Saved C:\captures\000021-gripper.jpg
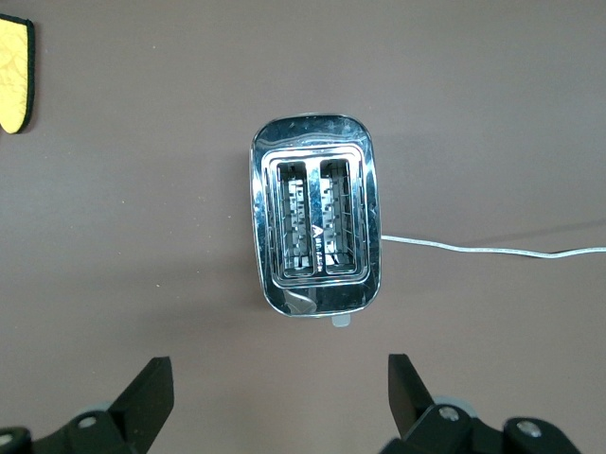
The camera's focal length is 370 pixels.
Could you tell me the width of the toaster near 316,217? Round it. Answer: roughly 15cm
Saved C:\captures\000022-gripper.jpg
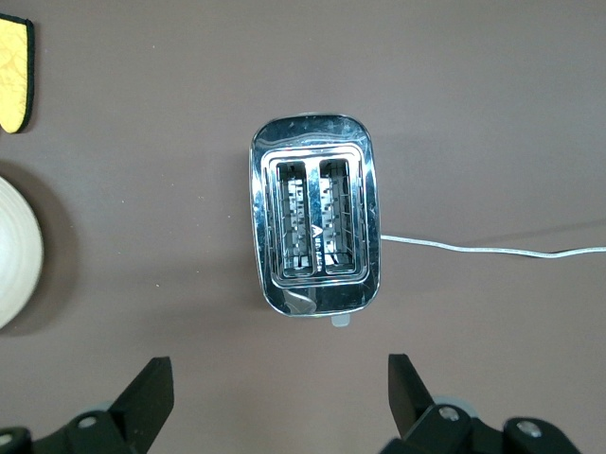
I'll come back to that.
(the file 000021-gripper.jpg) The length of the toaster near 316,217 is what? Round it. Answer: 24cm or so.
